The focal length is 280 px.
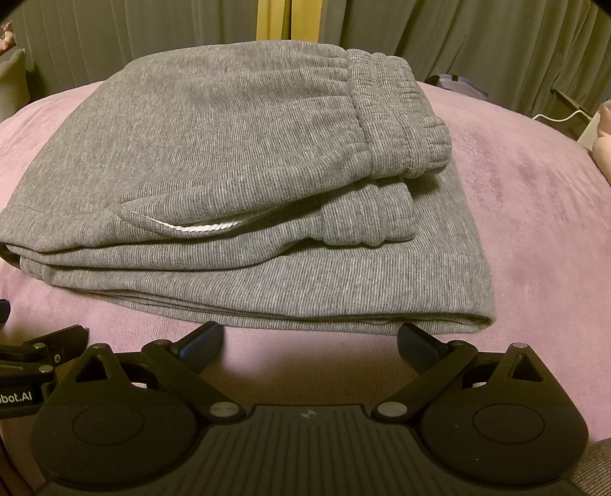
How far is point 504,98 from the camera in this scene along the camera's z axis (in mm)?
914

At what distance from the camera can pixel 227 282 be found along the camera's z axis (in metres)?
0.128

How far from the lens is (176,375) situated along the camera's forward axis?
65 mm

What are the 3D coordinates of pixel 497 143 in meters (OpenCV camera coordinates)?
(0.232, -0.136, 0.269)

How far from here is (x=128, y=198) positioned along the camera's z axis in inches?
4.73

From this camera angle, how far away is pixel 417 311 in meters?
0.117

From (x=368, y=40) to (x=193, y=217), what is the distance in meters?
1.050

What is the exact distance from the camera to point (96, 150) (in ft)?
0.483

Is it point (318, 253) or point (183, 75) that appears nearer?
point (318, 253)

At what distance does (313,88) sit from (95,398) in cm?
18.9

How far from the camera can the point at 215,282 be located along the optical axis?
0.414ft

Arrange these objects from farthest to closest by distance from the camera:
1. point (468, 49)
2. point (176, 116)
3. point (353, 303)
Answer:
point (468, 49) → point (176, 116) → point (353, 303)

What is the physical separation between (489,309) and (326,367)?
0.092 m

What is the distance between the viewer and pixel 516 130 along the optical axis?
0.959 ft

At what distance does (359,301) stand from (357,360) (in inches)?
1.51

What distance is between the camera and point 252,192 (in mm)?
115

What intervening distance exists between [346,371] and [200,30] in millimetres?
1155

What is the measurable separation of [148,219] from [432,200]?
150 mm

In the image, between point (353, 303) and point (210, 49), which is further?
point (210, 49)

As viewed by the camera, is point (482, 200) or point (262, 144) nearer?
point (262, 144)

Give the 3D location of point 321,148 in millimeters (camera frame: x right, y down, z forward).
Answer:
(6, -53, 132)

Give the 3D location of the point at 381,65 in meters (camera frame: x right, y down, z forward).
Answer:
(0.051, -0.132, 0.160)

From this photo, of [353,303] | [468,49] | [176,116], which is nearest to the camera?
[353,303]
